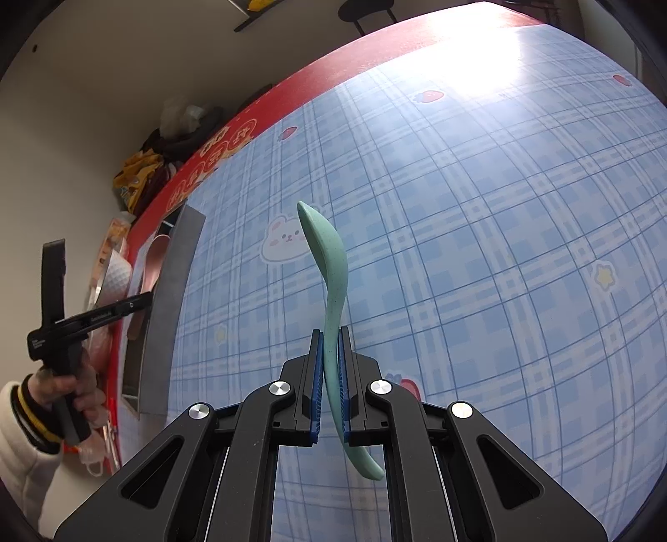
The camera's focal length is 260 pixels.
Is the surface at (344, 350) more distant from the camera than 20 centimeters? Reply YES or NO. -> NO
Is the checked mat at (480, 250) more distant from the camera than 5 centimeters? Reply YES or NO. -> YES
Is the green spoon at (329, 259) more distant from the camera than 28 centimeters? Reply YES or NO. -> NO
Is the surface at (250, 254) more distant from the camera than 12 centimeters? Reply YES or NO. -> YES
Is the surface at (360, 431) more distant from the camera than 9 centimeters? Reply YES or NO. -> NO
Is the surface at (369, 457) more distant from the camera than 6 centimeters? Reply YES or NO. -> YES
